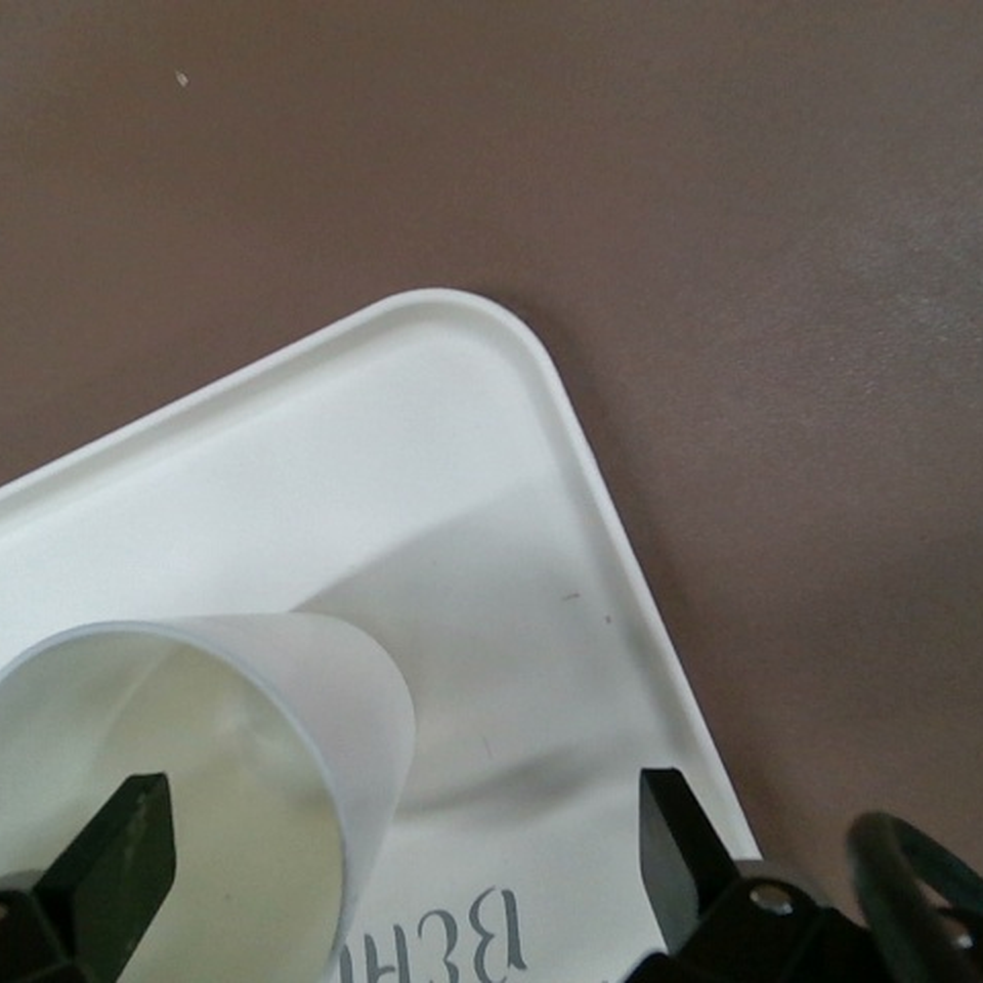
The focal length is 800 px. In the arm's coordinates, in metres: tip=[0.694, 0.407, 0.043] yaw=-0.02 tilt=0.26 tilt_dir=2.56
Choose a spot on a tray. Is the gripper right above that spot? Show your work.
Tray: pixel (392, 476)
Spot straight below the gripper: (405, 783)
Error right in the picture ≈ -0.014 m
Error up in the picture ≈ 0.066 m
Picture right, in the arm's axes = (cos(yaw), sin(yaw)) = (cos(-0.02), sin(-0.02)) = (1.000, -0.020)
Picture up, in the arm's axes = (-sin(yaw), cos(yaw)) = (0.020, 1.000)
Move = error right · picture right + error up · picture up = -0.014 · (1.000, -0.020) + 0.066 · (0.020, 1.000) = (-0.013, 0.066) m
Goal = tip + move = (0.694, 0.407) + (-0.013, 0.066) = (0.681, 0.473) m
Distance to move = √((-0.013)² + 0.066²) = 0.067 m
Lined up (within 0.02 m)? 0.067 ≥ 0.02, so no
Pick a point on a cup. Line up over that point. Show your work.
Cup: pixel (285, 869)
Spot straight below the gripper: (405, 783)
Error right in the picture ≈ -0.033 m
Error up in the picture ≈ -0.028 m
Picture right, in the arm's axes = (cos(yaw), sin(yaw)) = (cos(-0.02), sin(-0.02)) = (1.000, -0.020)
Picture up, in the arm's axes = (-sin(yaw), cos(yaw)) = (0.020, 1.000)
Move = error right · picture right + error up · picture up = -0.033 · (1.000, -0.020) + (-0.028) · (0.020, 1.000) = (-0.034, -0.027) m
Goal = tip + move = (0.694, 0.407) + (-0.034, -0.027) = (0.660, 0.380) m
Distance to move = √((-0.034)² + (-0.027)²) = 0.043 m
Lined up already (within 0.02 m)? 0.043 ≥ 0.02, so no
